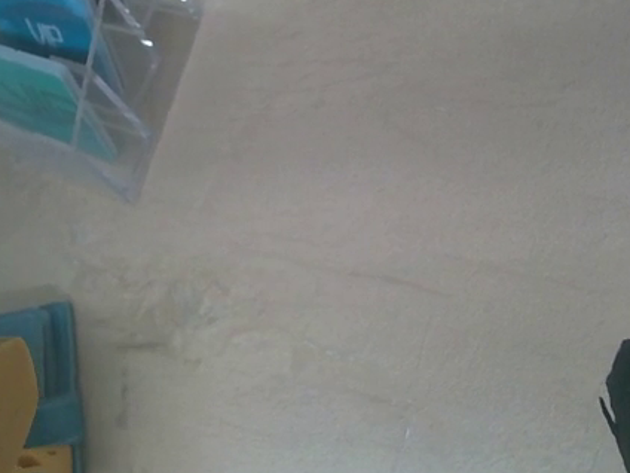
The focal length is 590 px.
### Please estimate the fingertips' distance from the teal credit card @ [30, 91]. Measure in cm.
21.9 cm

